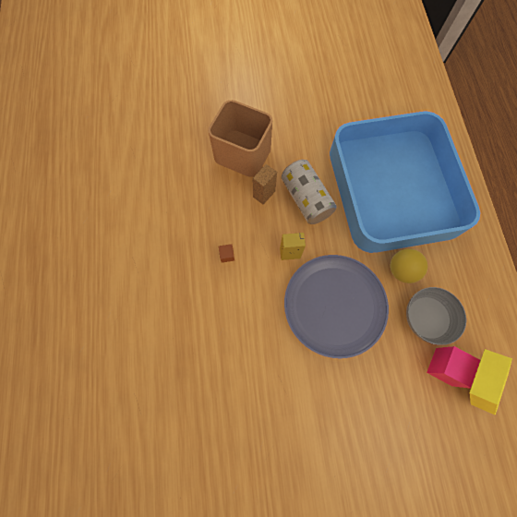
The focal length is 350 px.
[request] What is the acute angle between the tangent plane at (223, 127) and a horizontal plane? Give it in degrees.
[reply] 90
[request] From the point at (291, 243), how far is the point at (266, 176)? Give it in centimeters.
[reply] 14.3
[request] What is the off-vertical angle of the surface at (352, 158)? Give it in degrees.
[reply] 90
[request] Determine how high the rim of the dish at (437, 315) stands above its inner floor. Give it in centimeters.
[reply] 3.2
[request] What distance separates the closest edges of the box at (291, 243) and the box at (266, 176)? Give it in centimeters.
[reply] 10.3
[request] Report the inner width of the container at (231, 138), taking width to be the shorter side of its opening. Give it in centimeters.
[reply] 8.9
